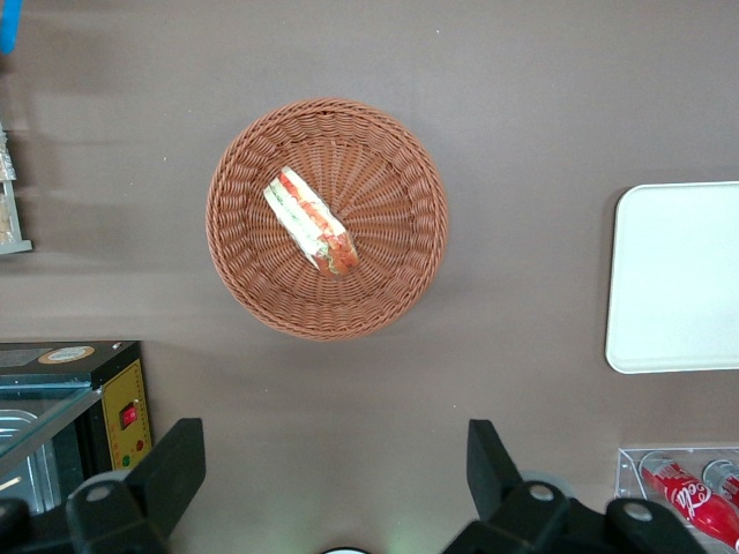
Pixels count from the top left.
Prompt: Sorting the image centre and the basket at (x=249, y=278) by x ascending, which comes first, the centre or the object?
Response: the object

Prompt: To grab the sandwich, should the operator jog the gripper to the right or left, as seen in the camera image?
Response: left

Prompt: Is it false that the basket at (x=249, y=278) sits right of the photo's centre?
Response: yes

